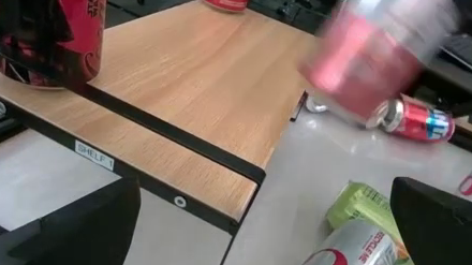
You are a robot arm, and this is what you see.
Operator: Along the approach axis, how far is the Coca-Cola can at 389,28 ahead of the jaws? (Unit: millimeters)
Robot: about 108mm
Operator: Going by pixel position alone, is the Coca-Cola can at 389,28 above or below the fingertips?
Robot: above
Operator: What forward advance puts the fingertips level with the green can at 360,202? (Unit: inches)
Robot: about 9.1in
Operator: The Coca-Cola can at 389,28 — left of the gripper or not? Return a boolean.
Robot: false
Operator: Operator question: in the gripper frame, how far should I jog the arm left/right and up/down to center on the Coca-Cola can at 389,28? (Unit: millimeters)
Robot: 79mm to the right, then 43mm up
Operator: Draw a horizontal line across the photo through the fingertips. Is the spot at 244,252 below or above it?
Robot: below
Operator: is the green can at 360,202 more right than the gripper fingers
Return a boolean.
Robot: true
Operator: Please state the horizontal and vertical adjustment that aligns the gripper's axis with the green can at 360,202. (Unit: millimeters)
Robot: 130mm to the right, then 146mm down
